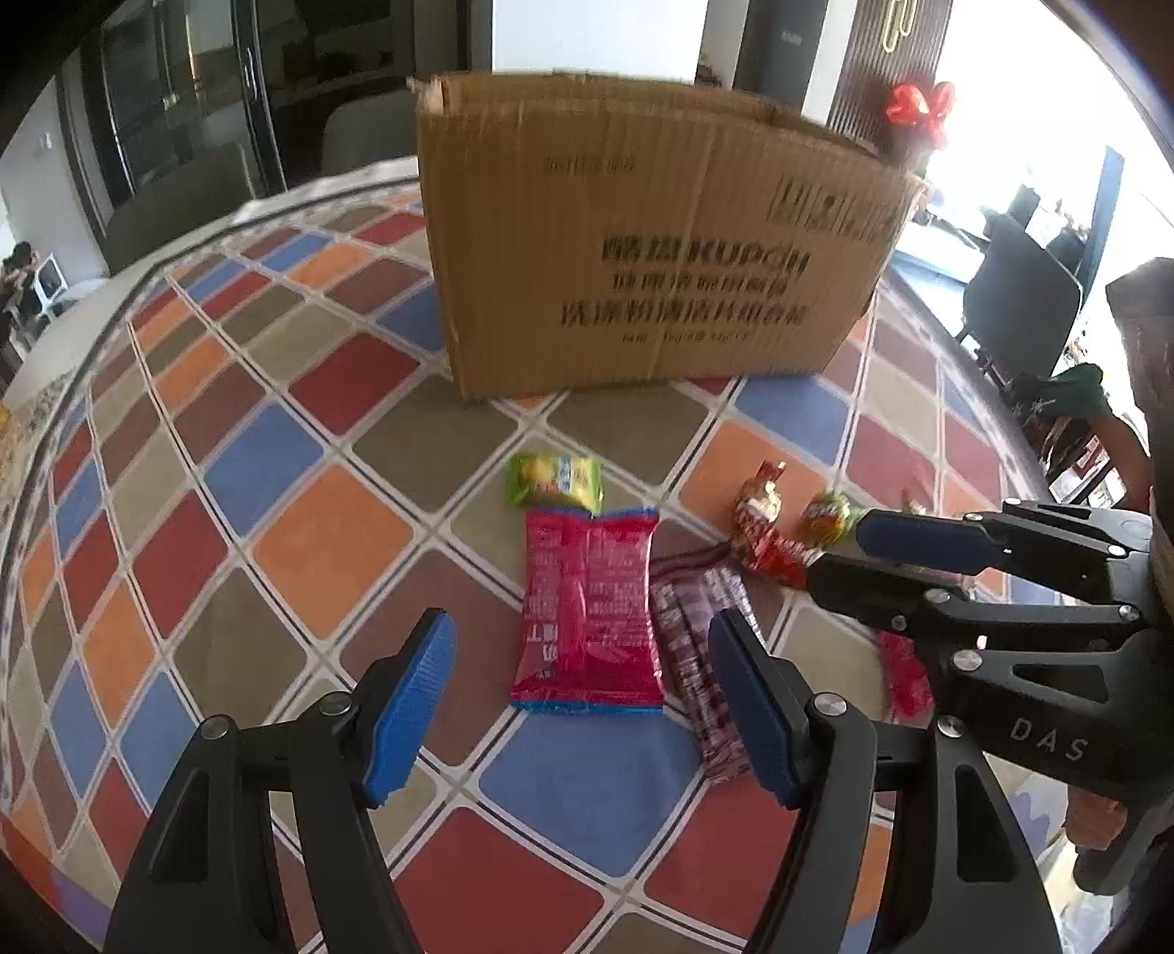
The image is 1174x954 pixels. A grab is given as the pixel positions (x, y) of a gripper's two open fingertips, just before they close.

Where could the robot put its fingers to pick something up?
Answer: [[500, 571], [675, 564]]

